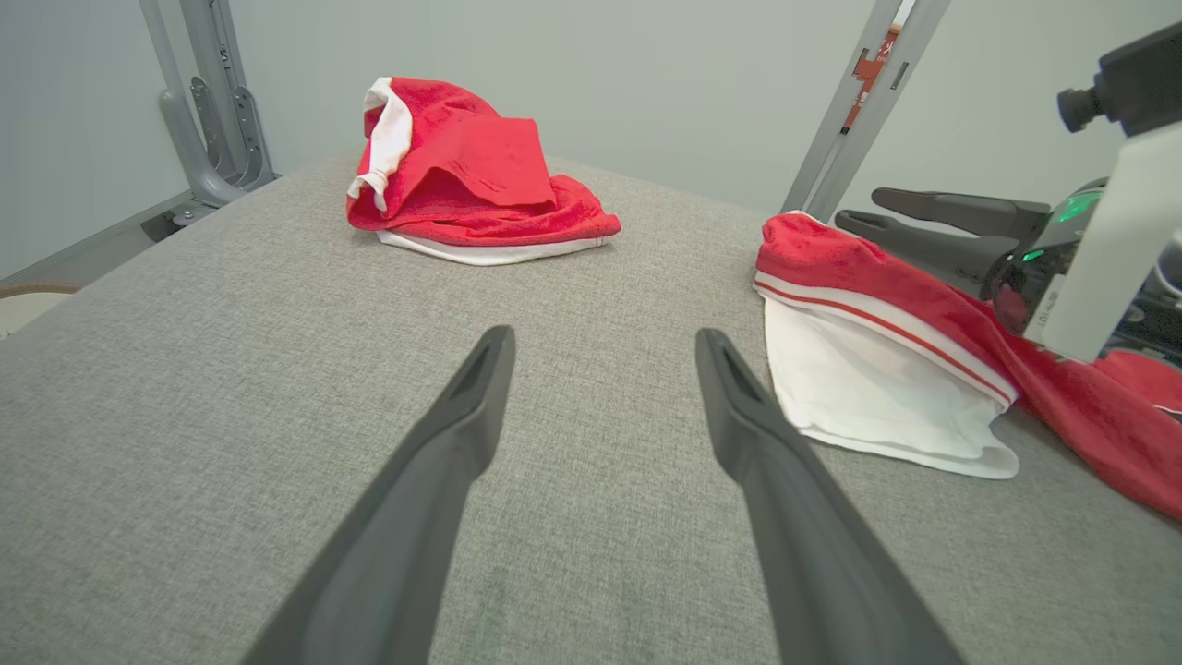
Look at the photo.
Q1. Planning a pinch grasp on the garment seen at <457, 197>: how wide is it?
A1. 0.165 meters.

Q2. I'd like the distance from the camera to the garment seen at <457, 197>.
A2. 0.289 meters.

